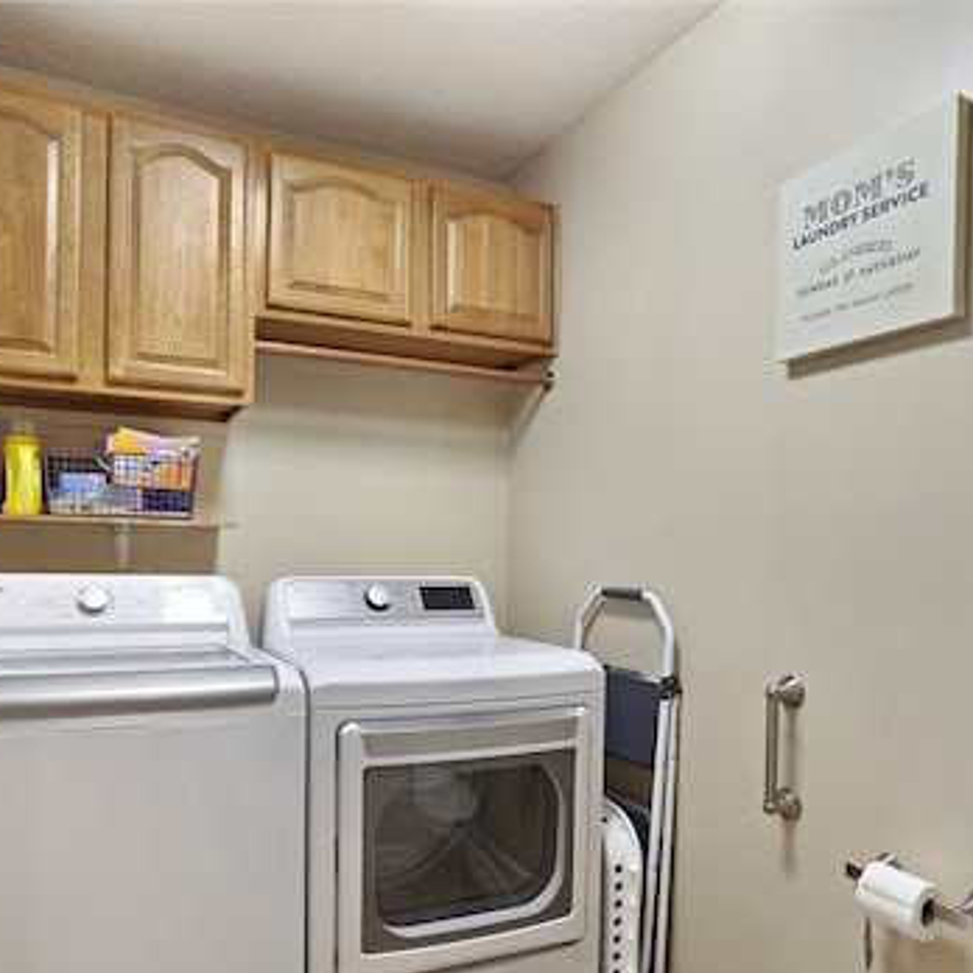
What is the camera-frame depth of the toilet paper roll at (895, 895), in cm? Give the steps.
Edge pixels: (853, 880), (936, 922)
Real span across the line of sight ≈ 16.1 cm
Span in the image = √((936 − 853)² + (922 − 880)²) = 93 px
Focal length ≈ 800 px
Distance = focal length × real span ÷ span in the image = 800 × 16.1 ÷ 93 = 138.5 cm
